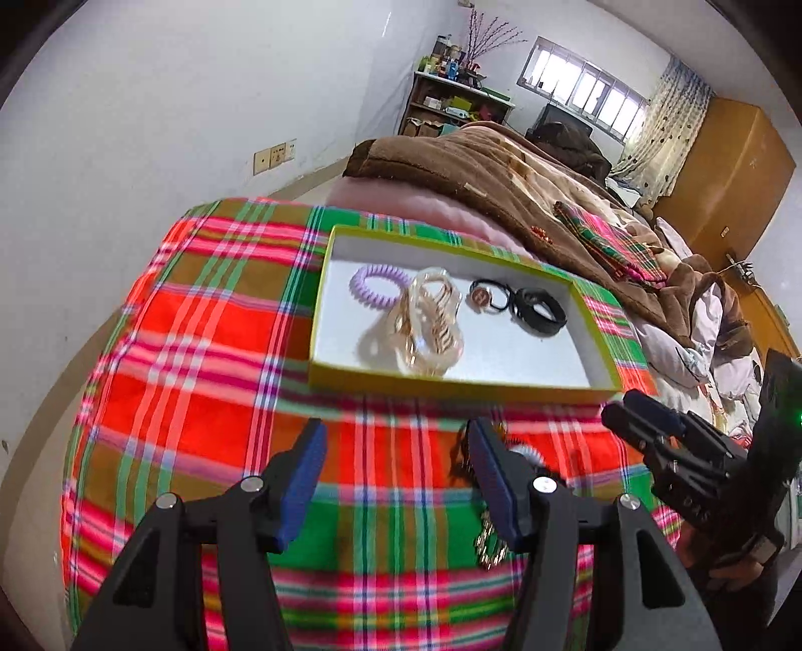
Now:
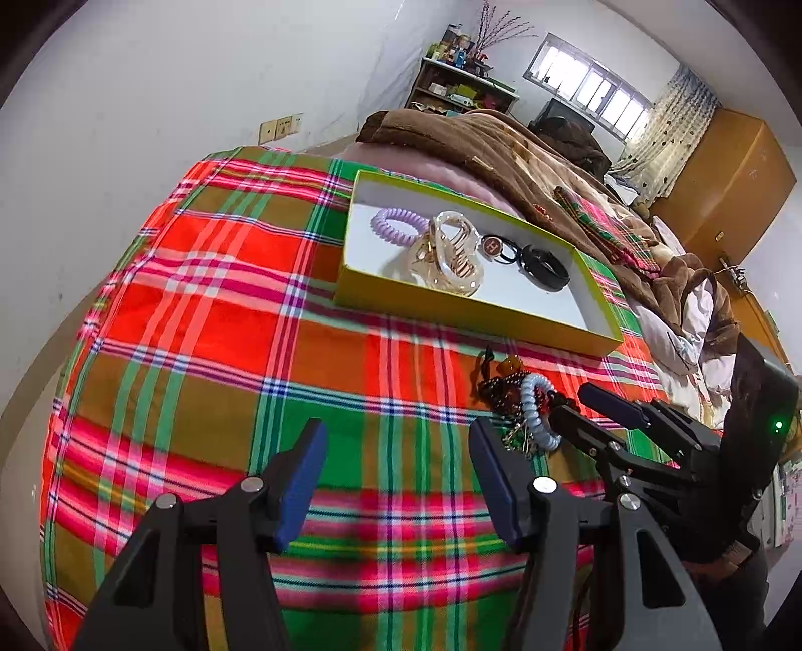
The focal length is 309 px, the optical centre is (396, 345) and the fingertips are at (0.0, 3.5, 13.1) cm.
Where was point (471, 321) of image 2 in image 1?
[453, 393]
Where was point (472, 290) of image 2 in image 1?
[450, 365]
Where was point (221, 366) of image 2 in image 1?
[204, 461]
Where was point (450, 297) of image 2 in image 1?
[425, 380]
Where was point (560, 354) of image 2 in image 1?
[552, 410]
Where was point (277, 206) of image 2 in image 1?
[252, 273]
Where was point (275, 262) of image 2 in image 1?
[250, 343]
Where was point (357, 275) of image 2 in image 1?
[324, 369]
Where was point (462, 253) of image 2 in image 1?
[442, 321]
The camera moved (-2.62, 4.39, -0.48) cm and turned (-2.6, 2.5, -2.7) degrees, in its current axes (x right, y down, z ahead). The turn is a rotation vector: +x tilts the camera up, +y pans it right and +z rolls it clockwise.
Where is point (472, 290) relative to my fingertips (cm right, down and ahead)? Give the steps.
Match in image 1: (450, 365)
Lens distortion: small
Without the rotation = (450, 365) rotated by (2.6, -2.5, 2.7) degrees = (435, 353)
Shift in y = 353 − 290 = 63 px
Pixels from centre = 353 − 345 = 8 px
Depth = (focal length × move down − pixels from centre × move ahead) ÷ shift = (309 × 4.39 − 8 × (-0.48)) ÷ 63 = (1356.51 − (-3.84)) ÷ 63 = 1360.35 ÷ 63 = 21.6 cm
Right of the camera ≈ 5.5 cm
Down from the camera ≈ -4.0 cm
Offset = (right, down, depth) − fingertips = (5.5, -4.0, 21.6) − (0.0, 3.5, 13.1) = (5.5, -7.5, 8.5) cm
Between the fingers? no
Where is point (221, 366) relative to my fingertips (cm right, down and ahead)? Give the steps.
Match in image 1: (204, 461)
Lens distortion: too large to triangulate
Depth by eye ≈ 14.8 cm
Right of the camera ≈ -9.4 cm
Down from the camera ≈ 1.1 cm
Offset = (right, down, depth) − fingertips = (-9.4, 1.1, 14.8) − (0.0, 3.5, 13.1) = (-9.4, -2.4, 1.7) cm
Between the fingers? no
